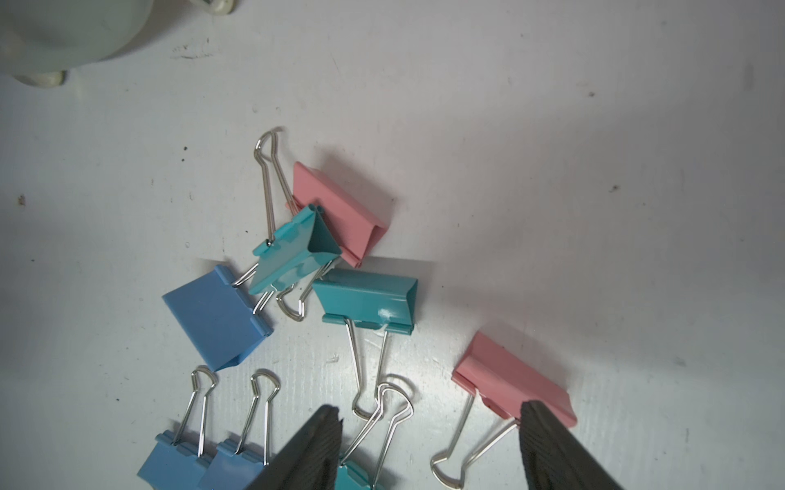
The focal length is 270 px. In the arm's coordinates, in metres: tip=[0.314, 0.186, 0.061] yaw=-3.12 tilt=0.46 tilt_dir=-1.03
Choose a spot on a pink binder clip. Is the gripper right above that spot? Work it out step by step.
Pink binder clip: pixel (514, 381)
Where the gripper would land: (439, 354)
Gap right in the picture ≈ 0.034 m
Gap up in the picture ≈ -0.004 m
Picture right, in the arm's axes = (cos(yaw), sin(yaw)) = (cos(-3.12), sin(-3.12)) = (-1.000, -0.022)
Picture up, in the arm's axes = (-sin(yaw), cos(yaw)) = (0.022, -1.000)
Move = gap right × picture right + gap up × picture up = 0.034 × (-1.000, -0.022) + (-0.004) × (0.022, -1.000) = (-0.034, 0.003) m
Goal = tip + move = (0.314, 0.186) + (-0.034, 0.003) = (0.280, 0.189) m
Length of the move = √((-0.034)² + 0.003²) = 0.034 m
Lined up (within 0.02 m)? 0.034 ≥ 0.02, so no
